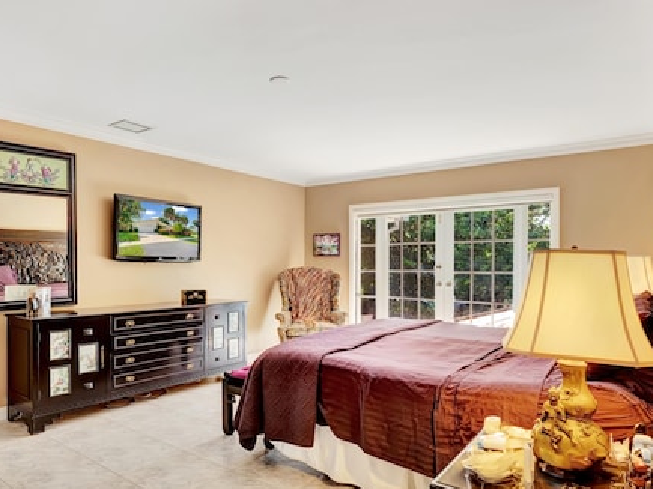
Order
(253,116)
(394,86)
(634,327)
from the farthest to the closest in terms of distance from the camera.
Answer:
(253,116) → (394,86) → (634,327)

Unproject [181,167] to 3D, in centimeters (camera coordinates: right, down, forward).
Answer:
(-158, -81, 504)

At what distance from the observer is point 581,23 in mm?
2530

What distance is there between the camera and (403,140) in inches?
182

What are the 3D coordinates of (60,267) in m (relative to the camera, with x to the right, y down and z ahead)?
(-2.30, 0.20, 3.90)

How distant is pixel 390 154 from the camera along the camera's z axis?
16.9 feet

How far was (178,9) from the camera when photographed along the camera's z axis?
7.68 feet

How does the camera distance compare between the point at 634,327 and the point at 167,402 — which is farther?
the point at 167,402

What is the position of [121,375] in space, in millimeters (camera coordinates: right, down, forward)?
(-1776, 1135, 3829)

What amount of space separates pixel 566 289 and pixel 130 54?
266 centimetres

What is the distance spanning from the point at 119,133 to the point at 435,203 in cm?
348

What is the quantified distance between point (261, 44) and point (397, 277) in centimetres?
388

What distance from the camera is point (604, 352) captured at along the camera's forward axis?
49.4 inches

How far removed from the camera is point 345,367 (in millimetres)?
2551

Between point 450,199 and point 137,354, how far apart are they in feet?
12.3

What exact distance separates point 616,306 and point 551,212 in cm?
393

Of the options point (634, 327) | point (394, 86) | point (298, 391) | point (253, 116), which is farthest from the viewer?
point (253, 116)

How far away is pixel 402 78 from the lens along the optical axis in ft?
10.4

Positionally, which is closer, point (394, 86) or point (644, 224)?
point (394, 86)

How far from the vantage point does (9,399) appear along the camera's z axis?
3524 millimetres

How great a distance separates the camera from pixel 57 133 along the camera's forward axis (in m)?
4.00

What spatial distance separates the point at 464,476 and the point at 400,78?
2.53m

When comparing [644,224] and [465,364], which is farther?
[644,224]
